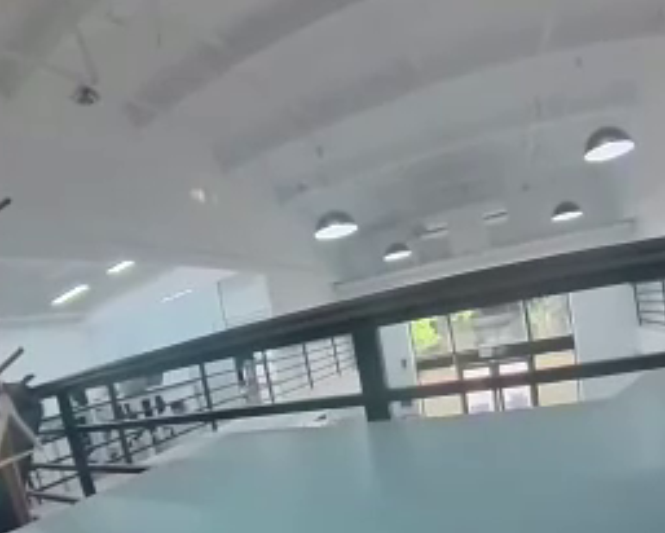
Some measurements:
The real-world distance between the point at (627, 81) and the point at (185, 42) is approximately 487 cm.
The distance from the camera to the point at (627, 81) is 420 cm.
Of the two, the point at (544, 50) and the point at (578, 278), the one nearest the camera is the point at (578, 278).
